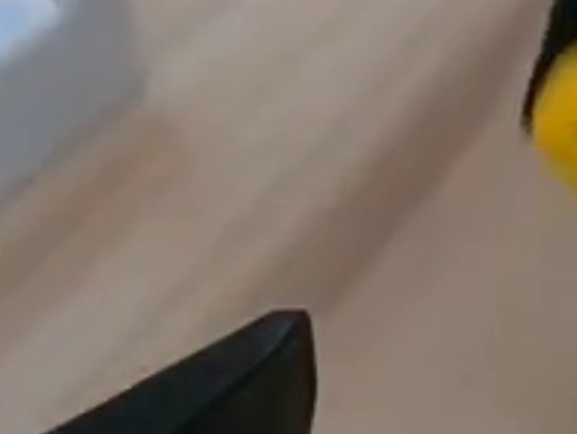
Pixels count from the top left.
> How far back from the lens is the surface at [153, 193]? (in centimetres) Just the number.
38.8
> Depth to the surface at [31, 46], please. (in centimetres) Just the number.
36.5
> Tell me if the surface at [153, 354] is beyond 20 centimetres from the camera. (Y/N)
Y
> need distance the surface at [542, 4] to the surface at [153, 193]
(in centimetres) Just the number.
19.1
